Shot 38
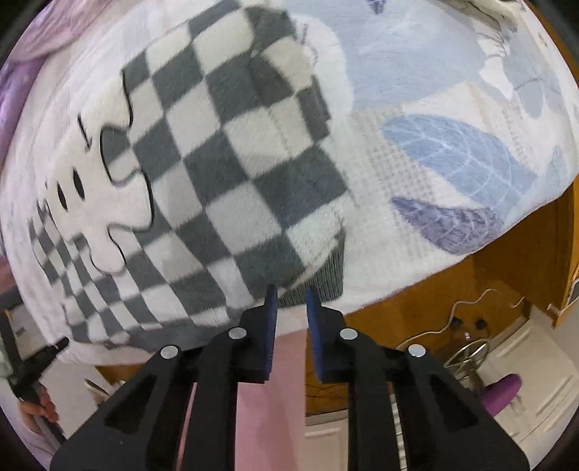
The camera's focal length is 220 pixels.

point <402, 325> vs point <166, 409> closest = point <166, 409>
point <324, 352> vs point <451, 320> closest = point <324, 352>
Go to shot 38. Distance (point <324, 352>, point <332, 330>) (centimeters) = 1.4
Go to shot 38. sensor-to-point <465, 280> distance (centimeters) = 71.4
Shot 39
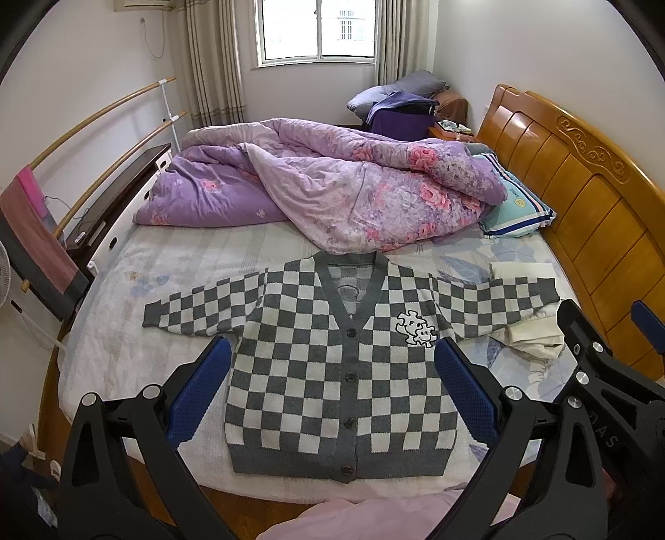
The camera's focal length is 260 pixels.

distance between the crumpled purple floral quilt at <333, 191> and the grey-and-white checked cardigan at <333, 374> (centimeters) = 62.2
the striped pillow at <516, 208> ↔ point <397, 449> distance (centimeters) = 104.8
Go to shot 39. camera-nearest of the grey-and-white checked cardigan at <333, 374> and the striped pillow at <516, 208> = grey-and-white checked cardigan
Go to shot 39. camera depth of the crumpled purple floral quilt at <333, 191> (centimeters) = 89.9
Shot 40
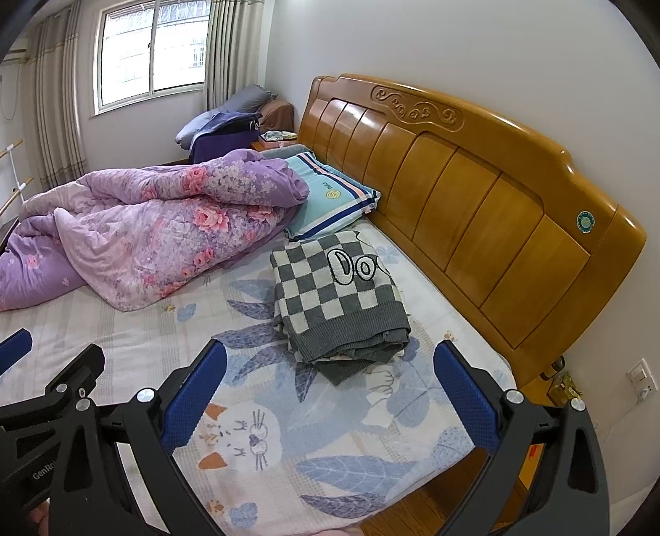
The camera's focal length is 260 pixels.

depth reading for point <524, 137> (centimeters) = 46.0
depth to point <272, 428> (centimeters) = 45.3
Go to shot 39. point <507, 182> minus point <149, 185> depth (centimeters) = -72.0
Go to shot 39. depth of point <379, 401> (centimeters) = 53.7
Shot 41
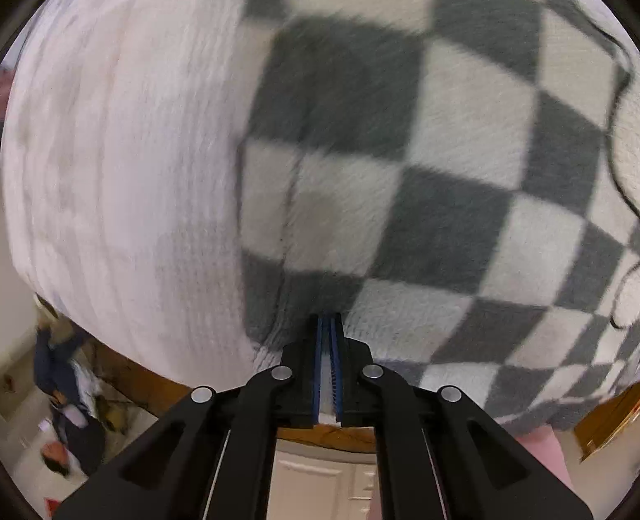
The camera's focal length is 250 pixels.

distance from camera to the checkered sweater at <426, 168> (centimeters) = 9.5
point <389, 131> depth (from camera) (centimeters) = 9.4
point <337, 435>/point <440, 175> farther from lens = point <337, 435>
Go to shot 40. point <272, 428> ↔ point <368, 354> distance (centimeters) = 26.0
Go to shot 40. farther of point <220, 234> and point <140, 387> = point <220, 234>
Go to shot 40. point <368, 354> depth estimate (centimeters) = 52.8
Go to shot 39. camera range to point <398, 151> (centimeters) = 88.9
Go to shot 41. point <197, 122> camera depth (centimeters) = 11.0
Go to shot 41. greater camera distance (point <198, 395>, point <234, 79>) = point <234, 79>
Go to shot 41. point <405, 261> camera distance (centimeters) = 11.0
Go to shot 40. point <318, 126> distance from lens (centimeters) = 129.1
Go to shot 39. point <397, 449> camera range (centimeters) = 45.5
